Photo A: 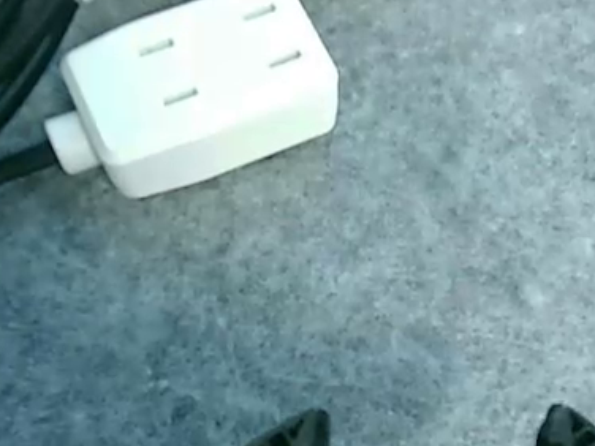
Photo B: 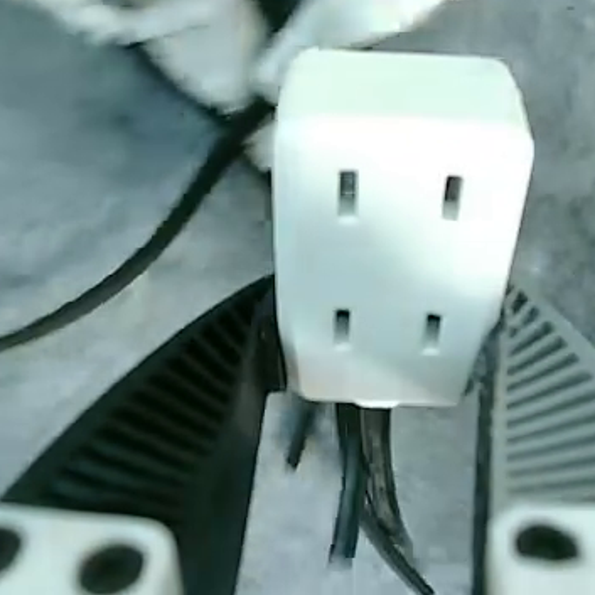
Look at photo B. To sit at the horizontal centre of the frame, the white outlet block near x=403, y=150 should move left.
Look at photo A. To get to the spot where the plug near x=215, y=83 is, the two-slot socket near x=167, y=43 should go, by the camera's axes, 0.4 inches right, 0.3 inches down and 0.0 inches back.
